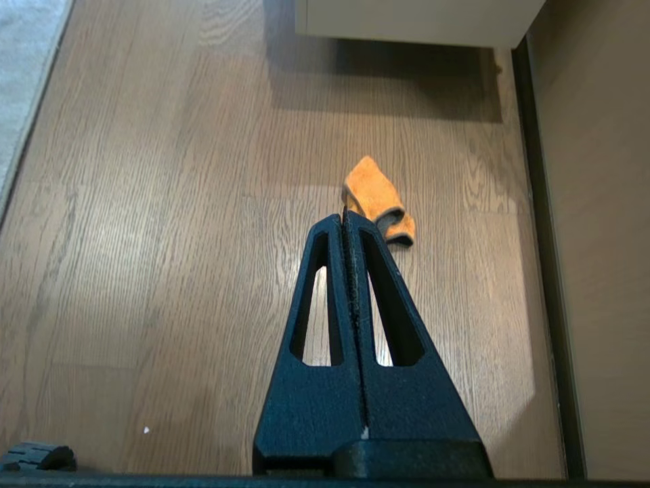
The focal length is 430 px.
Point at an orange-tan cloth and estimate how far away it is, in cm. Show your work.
Position in the image: (374, 200)
Edge pixels: (351, 171), (407, 245)
Size in the image = sqrt((407 - 351)^2 + (245 - 171)^2) = 93 px
Physical size: about 15.7 cm
Distance = focal length * physical size / size in the image = 430 * 15.7 / 93 = 72.6 cm
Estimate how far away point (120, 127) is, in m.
0.79
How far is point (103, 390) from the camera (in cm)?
63.8
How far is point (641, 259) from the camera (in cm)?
51.1
